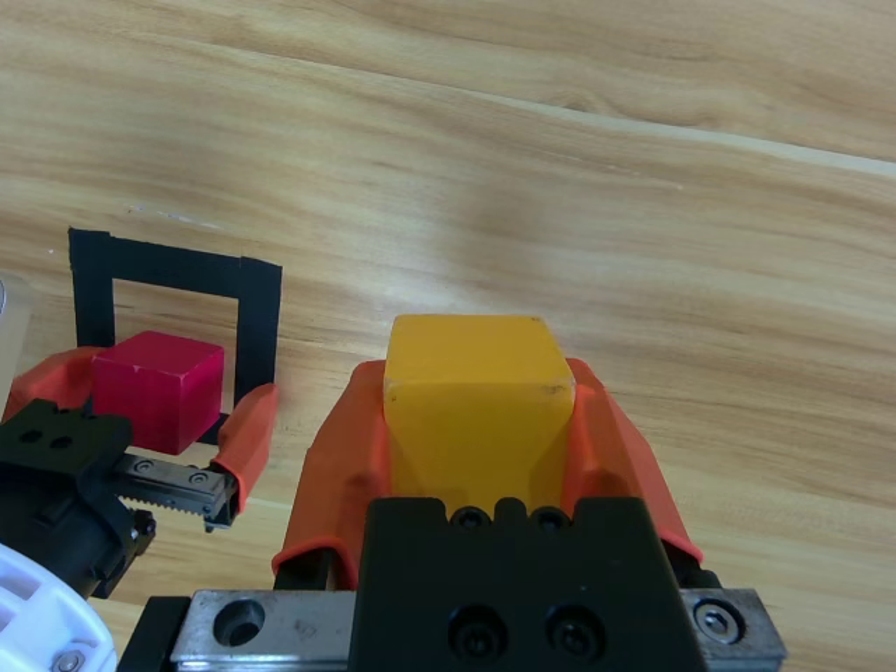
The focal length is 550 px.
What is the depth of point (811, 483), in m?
0.273
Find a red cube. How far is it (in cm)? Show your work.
Position in the image: (160, 381)
Edge pixels: (93, 377), (220, 405)
Size in the image = √((220 − 93)² + (405 − 377)²) = 130 px
True size ≈ 5.6 cm
Depth = focal length × true size / size in the image = 550 × 5.6 / 130 = 23.7 cm
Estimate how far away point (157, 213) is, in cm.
24.9
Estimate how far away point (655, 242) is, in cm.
24.0
